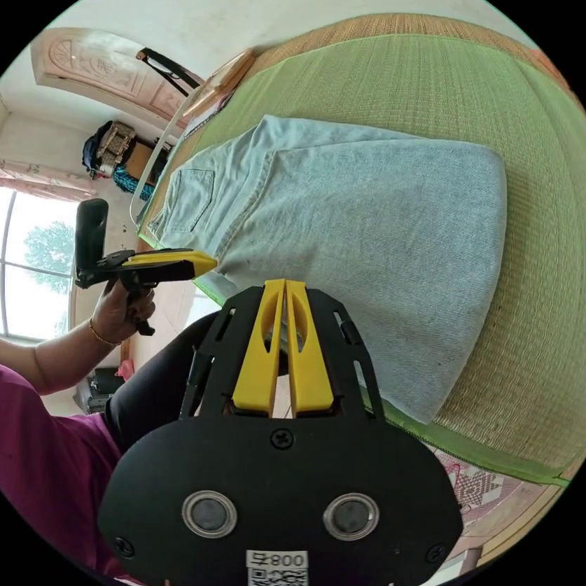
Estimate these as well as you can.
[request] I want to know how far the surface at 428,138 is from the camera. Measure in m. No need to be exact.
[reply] Roughly 0.20 m.
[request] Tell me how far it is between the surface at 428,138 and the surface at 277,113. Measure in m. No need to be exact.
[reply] 0.43 m
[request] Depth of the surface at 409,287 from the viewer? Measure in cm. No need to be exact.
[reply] It's roughly 21 cm from the lens.
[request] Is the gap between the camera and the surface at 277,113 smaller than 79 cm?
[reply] Yes
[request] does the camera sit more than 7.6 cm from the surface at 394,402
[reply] Yes
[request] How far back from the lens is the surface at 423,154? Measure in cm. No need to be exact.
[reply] Close to 20 cm.
